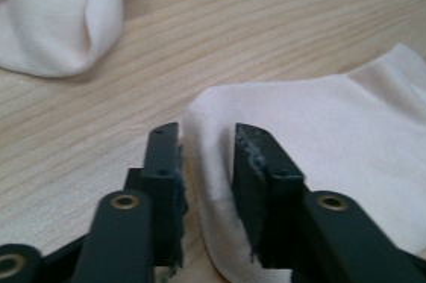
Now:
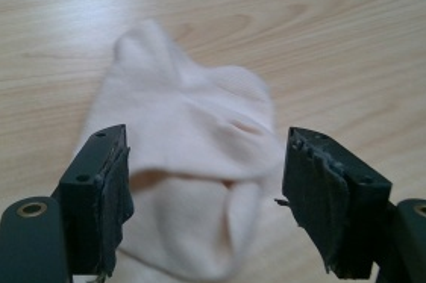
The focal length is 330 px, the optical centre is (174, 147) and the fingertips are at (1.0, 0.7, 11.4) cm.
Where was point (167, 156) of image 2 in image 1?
out of view
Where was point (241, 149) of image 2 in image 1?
out of view
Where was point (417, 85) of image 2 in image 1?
out of view
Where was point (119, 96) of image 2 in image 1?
out of view
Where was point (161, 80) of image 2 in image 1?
out of view
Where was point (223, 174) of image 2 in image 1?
out of view
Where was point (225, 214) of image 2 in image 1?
[84, 15]
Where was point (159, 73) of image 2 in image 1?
out of view
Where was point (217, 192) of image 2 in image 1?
out of view
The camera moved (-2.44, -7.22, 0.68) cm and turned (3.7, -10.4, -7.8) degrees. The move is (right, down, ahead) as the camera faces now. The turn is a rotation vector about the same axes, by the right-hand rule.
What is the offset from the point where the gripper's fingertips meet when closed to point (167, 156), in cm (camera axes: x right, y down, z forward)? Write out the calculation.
In image 1: out of view, so can't triangulate
Depth ~ 13.0 cm
Right of the camera = (x - centre x) * depth / focal length = (167 - 174) * 13.0 / 330 = -0.3 cm
Down from the camera = (y - centre y) * depth / focal length = (156 - 147) * 13.0 / 330 = 0.4 cm
From the fingertips = (right, down, depth) - fingertips = (-0.3, 0.4, 13.0) - (1.0, 0.7, 11.4) = (-1.3, -0.3, 1.6) cm
Would closing now pinch that exact spot? no
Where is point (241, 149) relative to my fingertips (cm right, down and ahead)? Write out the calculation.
In image 1: out of view, so can't triangulate
Depth ~ 13.7 cm
Right of the camera = (x - centre x) * depth / focal length = (241 - 174) * 13.7 / 330 = 2.8 cm
Down from the camera = (y - centre y) * depth / focal length = (149 - 147) * 13.7 / 330 = 0.1 cm
From the fingertips = (right, down, depth) - fingertips = (2.8, 0.1, 13.7) - (1.0, 0.7, 11.4) = (1.8, -0.6, 2.3) cm
Would closing now pinch that exact spot? no
